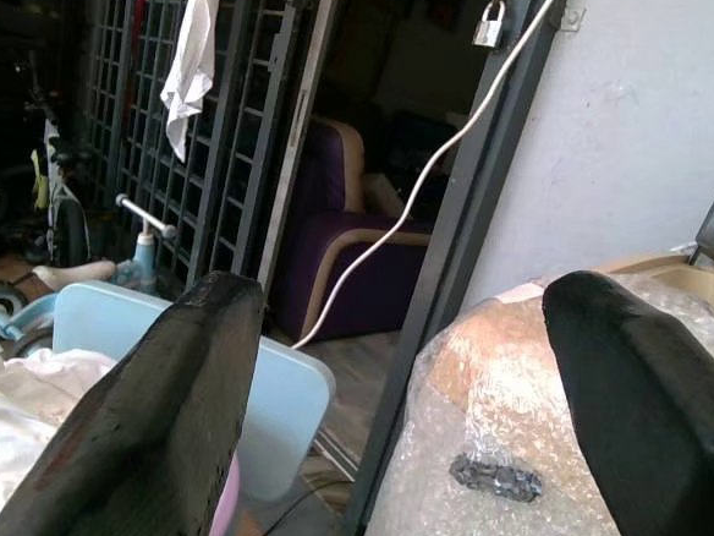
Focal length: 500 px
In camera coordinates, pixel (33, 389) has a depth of 49.7 cm.
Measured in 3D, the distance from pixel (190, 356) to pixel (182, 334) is 0.5 cm.
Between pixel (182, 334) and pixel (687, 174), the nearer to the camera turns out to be pixel (182, 334).
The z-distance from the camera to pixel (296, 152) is 150.7 cm.
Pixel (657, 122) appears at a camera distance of 72.9 cm.
